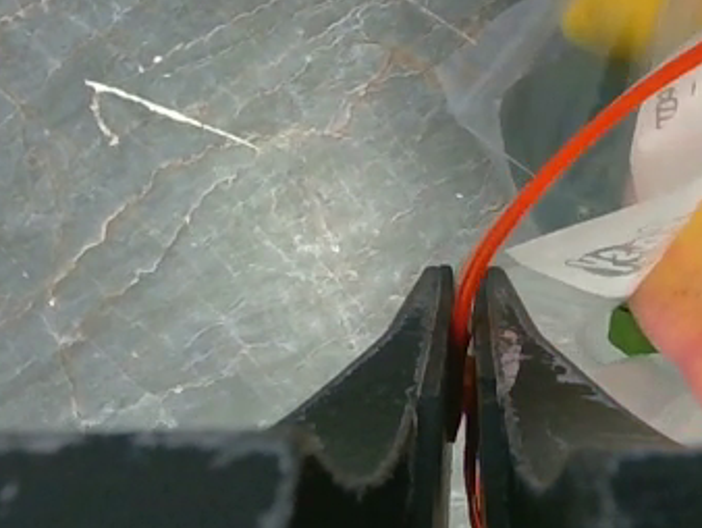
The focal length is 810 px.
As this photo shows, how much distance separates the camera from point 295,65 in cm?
29.7

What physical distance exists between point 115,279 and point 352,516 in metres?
0.30

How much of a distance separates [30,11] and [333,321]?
158mm

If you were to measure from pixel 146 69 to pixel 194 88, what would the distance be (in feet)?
0.06

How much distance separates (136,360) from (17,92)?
11.0 cm

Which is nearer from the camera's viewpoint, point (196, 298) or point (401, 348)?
point (401, 348)

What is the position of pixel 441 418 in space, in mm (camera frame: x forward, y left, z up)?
(84, -9, -16)

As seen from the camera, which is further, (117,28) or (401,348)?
(117,28)

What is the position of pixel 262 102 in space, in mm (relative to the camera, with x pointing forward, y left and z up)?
(303, 32, 60)

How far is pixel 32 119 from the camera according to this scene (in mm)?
315

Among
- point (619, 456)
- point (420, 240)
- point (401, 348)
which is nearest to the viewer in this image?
point (619, 456)

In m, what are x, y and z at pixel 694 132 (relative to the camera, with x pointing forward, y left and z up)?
(0.125, -0.056, 0.021)

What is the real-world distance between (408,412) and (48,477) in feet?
0.17

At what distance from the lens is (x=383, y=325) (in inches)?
12.65

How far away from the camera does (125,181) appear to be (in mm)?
317

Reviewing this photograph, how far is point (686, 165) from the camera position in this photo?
12.8 centimetres

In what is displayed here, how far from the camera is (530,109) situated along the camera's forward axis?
0.29 meters

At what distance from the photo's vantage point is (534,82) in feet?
0.94

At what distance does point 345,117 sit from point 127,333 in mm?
120

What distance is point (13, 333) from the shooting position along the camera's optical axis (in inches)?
13.38

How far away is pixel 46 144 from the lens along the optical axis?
1.040 feet

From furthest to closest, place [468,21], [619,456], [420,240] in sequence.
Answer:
[420,240] → [468,21] → [619,456]

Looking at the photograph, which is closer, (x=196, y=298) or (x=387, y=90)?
(x=387, y=90)
